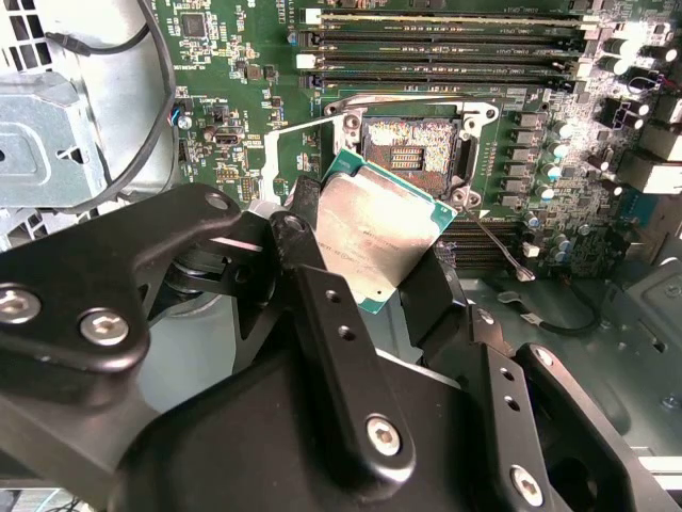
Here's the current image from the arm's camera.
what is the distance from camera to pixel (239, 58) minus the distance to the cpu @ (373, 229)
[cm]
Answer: 9 cm
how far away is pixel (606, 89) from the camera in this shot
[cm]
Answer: 24 cm
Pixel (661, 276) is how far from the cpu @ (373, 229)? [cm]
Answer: 21 cm
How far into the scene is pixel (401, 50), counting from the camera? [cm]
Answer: 23 cm
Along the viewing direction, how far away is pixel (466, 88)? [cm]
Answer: 24 cm
